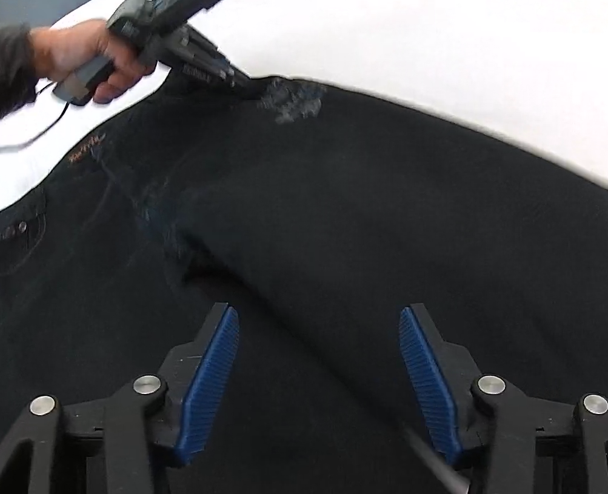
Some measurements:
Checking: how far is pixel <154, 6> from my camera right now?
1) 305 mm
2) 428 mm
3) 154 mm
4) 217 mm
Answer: 1
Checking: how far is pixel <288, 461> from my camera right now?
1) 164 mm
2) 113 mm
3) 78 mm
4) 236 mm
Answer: 1
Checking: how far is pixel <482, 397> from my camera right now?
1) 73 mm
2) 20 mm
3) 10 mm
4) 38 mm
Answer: 1
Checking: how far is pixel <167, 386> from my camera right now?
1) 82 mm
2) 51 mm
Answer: 1
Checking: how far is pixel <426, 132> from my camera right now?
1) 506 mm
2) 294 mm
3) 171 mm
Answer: 2
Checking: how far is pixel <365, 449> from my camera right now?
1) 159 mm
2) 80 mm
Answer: 1
